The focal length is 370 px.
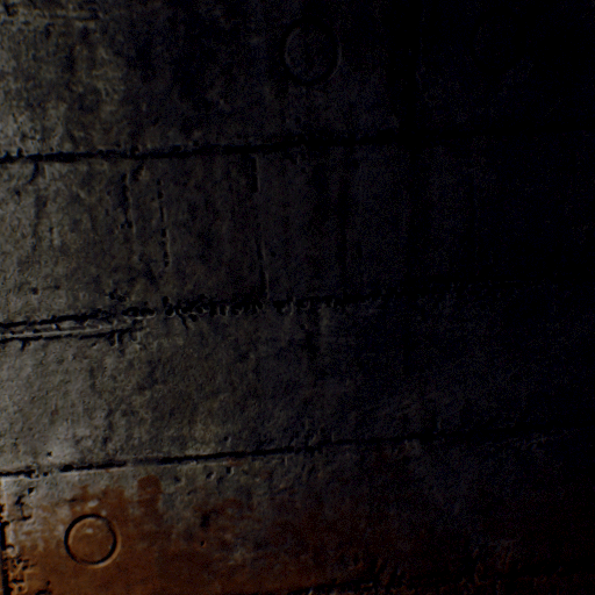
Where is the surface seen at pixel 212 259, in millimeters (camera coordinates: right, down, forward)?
(-188, -81, 810)

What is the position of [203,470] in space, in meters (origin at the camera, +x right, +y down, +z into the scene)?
(-0.21, 0.39, 0.82)

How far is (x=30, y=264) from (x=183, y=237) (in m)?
0.33

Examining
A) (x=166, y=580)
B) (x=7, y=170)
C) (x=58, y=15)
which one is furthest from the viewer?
(x=166, y=580)

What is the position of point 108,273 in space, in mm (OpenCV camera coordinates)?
(-411, -51, 799)

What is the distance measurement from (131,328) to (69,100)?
48cm

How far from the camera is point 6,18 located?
709mm

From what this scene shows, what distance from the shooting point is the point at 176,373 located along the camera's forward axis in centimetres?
81

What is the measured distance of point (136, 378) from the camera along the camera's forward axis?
31.8 inches

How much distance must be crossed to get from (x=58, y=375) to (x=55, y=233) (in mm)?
310

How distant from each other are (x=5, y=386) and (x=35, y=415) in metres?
0.09

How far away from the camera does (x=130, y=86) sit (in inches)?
29.7

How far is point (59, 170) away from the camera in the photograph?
78 centimetres

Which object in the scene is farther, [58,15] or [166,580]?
[166,580]

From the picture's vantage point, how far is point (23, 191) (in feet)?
2.54

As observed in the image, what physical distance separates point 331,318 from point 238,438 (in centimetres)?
34

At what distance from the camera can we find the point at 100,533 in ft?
2.66

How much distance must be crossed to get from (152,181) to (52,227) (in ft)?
0.77

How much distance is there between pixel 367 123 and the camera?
80cm

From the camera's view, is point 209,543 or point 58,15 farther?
point 209,543

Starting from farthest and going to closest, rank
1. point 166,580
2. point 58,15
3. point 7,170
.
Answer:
point 166,580
point 7,170
point 58,15

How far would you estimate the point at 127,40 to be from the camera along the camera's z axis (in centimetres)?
74

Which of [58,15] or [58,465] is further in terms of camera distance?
[58,465]
